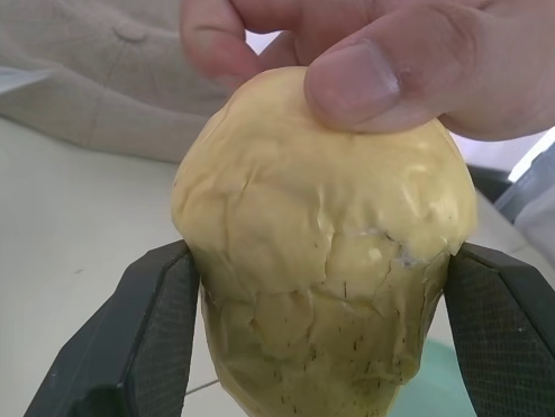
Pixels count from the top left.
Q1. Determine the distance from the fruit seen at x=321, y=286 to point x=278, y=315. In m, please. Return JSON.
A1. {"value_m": 0.011}

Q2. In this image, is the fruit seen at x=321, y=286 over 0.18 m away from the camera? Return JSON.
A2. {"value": false}

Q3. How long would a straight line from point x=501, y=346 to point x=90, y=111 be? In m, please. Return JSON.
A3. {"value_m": 0.321}

